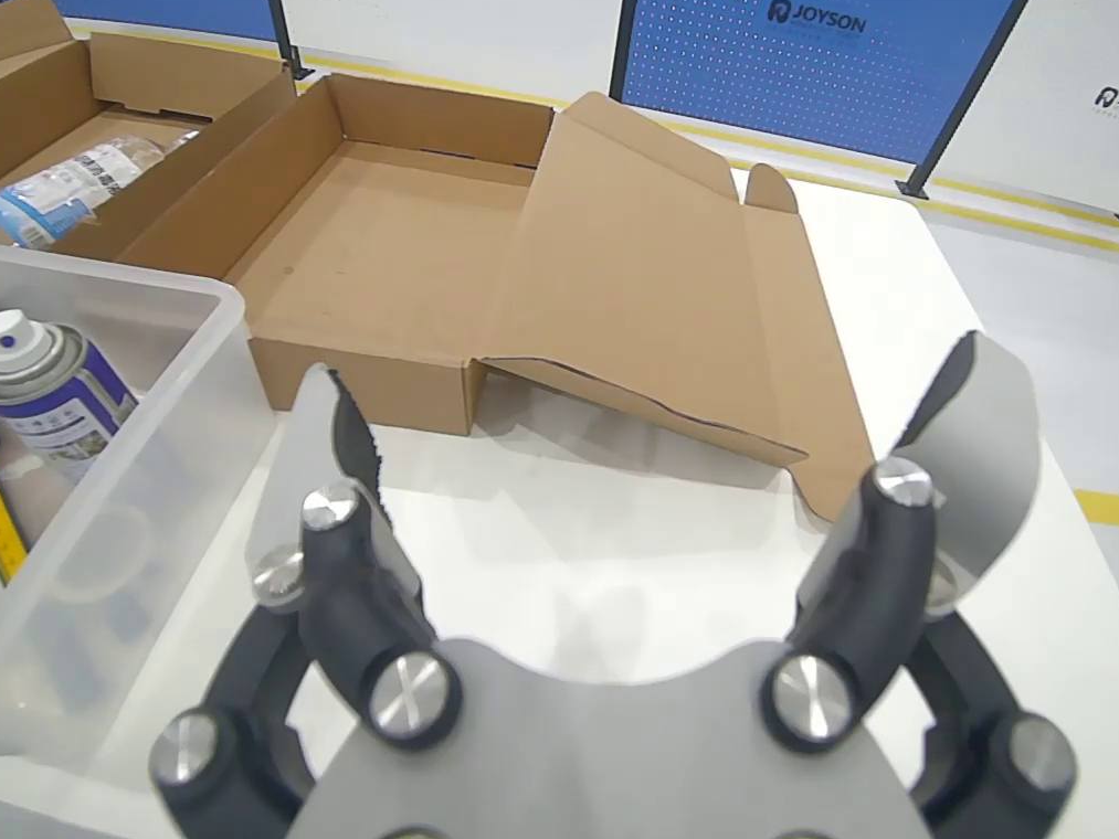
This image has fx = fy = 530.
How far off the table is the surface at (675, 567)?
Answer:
Its height is 0.0 centimeters.
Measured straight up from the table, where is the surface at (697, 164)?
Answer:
Its height is 2.8 centimeters.
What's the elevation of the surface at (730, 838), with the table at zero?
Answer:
Its height is 22.1 centimeters.
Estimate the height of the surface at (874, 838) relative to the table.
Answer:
Its height is 22.3 centimeters.
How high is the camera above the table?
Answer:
It's 28.5 centimeters up.
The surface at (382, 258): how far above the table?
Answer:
It's 0.0 centimeters up.
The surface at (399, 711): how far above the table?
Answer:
It's 21.7 centimeters up.
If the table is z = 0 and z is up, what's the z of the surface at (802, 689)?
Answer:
Its height is 22.5 centimeters.
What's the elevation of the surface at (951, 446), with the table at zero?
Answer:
It's 22.6 centimeters up.
